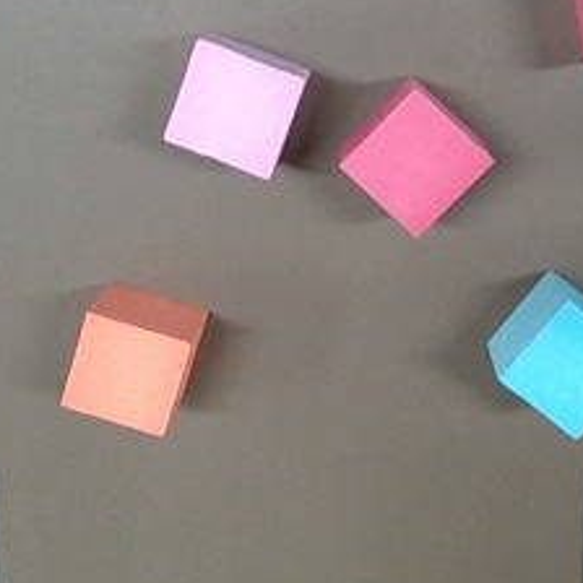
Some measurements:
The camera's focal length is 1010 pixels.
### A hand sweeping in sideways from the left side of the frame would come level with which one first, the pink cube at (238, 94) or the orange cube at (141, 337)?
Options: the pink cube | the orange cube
the orange cube

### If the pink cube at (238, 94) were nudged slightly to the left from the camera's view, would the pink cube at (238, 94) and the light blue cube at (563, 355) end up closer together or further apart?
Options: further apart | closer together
further apart

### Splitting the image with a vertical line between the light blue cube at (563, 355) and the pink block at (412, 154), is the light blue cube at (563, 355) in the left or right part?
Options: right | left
right

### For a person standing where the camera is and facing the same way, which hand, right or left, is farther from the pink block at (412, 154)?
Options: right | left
left

